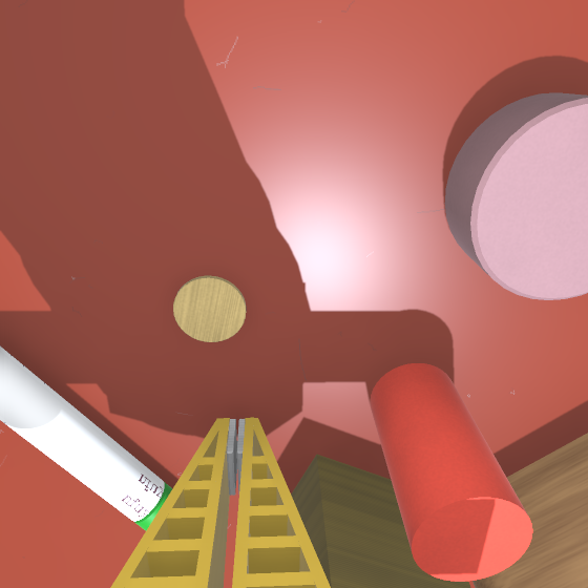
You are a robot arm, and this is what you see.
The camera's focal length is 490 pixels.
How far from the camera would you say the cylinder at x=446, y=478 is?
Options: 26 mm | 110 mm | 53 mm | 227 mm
110 mm

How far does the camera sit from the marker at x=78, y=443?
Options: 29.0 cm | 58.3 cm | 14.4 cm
14.4 cm

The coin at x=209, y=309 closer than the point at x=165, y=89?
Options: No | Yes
No

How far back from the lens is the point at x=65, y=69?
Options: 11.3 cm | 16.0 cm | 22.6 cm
11.3 cm

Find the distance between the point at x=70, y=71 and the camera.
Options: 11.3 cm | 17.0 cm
11.3 cm

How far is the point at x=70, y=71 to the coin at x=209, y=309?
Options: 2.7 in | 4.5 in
2.7 in

